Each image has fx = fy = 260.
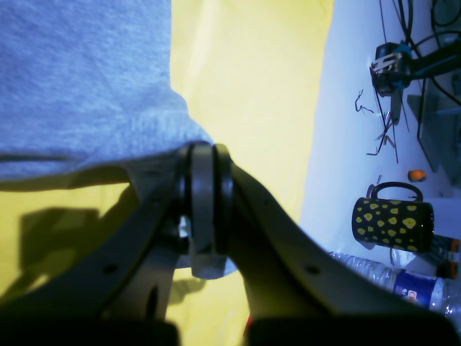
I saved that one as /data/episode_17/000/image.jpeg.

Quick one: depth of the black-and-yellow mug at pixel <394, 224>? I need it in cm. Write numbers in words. forty-four centimetres
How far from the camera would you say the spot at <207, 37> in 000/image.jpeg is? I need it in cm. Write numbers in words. twenty-four centimetres
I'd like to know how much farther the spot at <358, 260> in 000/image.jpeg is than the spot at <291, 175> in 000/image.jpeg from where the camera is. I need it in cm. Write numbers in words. six centimetres
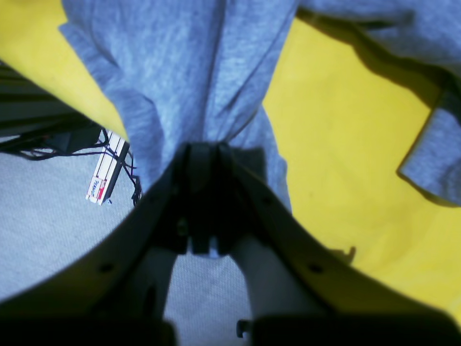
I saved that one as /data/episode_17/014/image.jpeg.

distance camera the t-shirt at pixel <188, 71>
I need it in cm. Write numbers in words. twelve centimetres
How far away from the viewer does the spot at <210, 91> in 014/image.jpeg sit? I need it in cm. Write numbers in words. thirteen centimetres
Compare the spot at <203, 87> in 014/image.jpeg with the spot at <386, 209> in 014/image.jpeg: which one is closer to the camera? the spot at <203, 87> in 014/image.jpeg
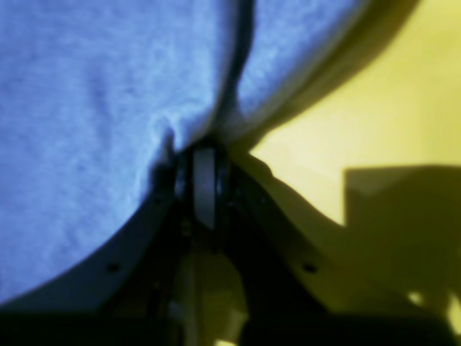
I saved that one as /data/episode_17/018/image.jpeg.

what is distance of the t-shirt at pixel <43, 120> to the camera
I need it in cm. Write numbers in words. fourteen centimetres
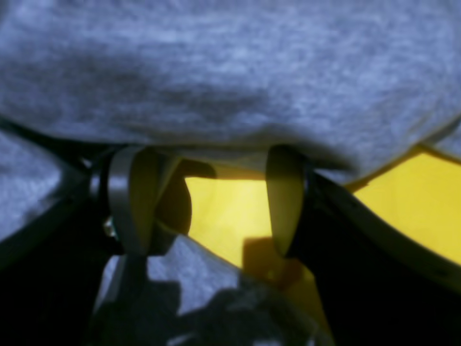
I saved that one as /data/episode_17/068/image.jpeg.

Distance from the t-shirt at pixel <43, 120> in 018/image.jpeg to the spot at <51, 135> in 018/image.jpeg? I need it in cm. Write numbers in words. one centimetre
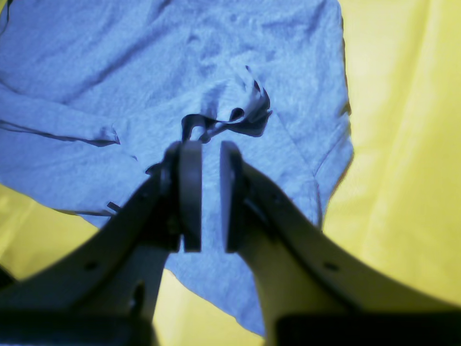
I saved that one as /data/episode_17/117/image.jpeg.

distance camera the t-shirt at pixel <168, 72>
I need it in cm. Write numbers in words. thirty-one centimetres
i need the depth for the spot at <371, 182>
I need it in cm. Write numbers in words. twenty-two centimetres
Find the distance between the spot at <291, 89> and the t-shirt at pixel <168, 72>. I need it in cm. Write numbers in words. fifteen centimetres
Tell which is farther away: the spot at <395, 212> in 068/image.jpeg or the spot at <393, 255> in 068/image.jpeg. the spot at <395, 212> in 068/image.jpeg
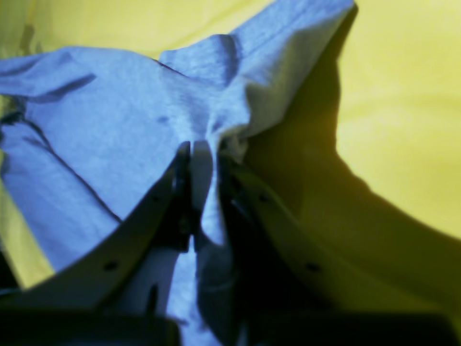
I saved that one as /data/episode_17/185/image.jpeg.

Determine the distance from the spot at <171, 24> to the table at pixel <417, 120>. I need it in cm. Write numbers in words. twenty-one centimetres
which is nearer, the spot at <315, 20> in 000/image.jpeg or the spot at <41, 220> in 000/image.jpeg the spot at <41, 220> in 000/image.jpeg
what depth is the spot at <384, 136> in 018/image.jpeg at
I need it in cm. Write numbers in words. ten centimetres
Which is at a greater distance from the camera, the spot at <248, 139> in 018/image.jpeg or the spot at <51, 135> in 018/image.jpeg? the spot at <51, 135> in 018/image.jpeg
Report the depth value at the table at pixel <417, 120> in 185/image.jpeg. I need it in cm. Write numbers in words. fourteen centimetres
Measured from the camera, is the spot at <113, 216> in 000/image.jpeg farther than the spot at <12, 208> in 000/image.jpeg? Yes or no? yes
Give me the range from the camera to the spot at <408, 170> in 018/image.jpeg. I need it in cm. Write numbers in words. ten centimetres
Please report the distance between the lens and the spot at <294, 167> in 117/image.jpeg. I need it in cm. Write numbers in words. twenty-three centimetres
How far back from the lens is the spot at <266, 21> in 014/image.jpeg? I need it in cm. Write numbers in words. twelve centimetres
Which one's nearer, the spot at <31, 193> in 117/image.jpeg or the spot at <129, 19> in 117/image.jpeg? the spot at <31, 193> in 117/image.jpeg
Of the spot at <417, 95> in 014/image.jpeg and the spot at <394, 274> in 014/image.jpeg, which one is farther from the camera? the spot at <394, 274> in 014/image.jpeg
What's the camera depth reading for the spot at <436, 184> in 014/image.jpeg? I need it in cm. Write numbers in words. eighteen centimetres
